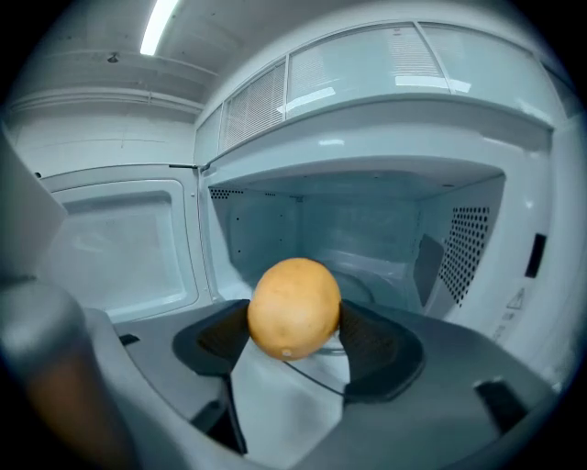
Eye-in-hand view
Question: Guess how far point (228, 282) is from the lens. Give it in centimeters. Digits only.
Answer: 23

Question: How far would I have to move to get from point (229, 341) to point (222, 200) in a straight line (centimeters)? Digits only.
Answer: 19

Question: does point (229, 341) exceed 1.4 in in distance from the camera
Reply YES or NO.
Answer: YES

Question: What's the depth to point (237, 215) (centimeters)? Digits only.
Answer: 23

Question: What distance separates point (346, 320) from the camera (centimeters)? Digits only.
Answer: 8

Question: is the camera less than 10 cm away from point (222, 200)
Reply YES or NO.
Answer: NO

